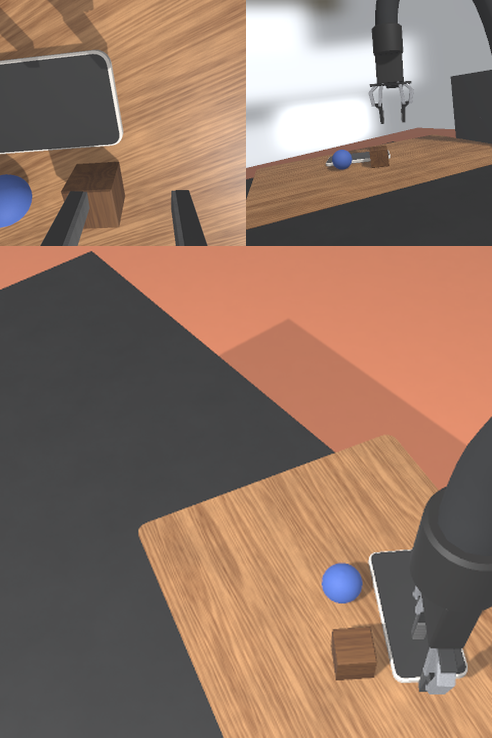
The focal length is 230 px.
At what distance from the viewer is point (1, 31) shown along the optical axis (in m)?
0.171

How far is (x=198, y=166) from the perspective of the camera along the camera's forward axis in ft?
0.631

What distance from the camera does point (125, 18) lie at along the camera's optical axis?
15.4 cm

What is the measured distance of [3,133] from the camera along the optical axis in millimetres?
196

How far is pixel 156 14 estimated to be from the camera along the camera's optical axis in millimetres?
150

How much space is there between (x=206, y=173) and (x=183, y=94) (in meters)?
0.076

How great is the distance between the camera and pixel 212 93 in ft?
0.543

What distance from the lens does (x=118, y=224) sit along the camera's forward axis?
0.182 metres

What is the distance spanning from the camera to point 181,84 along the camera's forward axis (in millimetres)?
166

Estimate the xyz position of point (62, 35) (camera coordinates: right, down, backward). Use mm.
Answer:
(-41, -60, -165)

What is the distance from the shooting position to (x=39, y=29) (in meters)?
0.166

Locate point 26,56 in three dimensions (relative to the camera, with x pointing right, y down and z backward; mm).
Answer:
(-69, -48, -175)

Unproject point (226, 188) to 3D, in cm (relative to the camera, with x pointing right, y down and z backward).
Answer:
(9.3, 5.8, -19.7)
